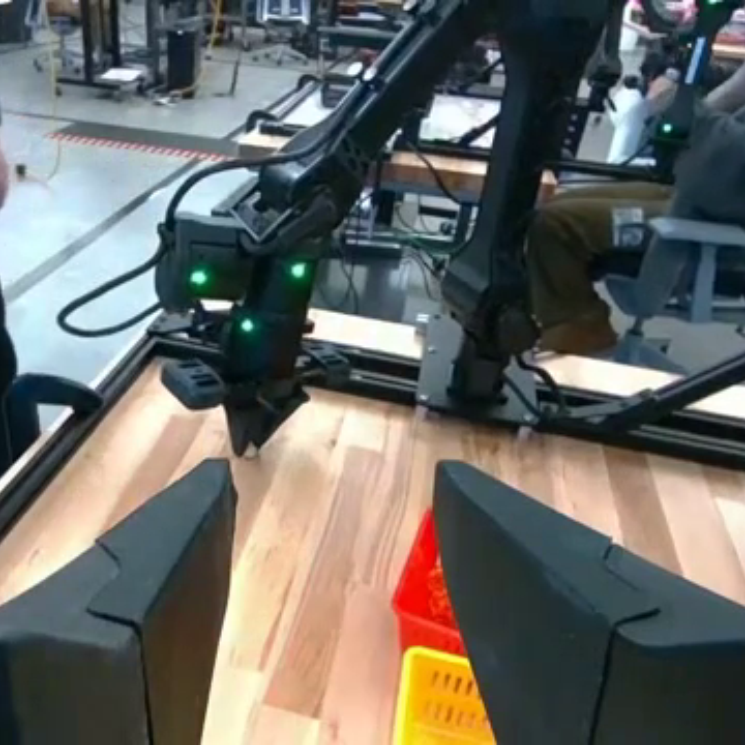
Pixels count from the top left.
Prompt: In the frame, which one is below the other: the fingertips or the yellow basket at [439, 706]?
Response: The yellow basket at [439, 706].

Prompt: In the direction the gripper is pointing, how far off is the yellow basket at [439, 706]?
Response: Approx. 0.23 m.

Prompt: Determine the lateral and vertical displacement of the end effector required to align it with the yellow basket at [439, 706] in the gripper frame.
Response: Right by 0.09 m, then down by 0.28 m.

